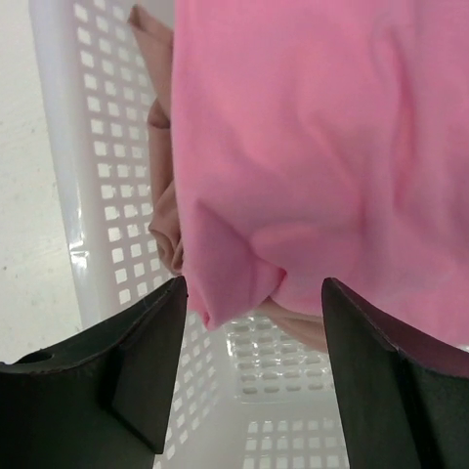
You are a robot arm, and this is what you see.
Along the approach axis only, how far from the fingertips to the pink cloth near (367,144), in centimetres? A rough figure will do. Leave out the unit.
6
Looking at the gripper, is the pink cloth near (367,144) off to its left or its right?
right
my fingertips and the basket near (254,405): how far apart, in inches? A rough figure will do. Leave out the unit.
7
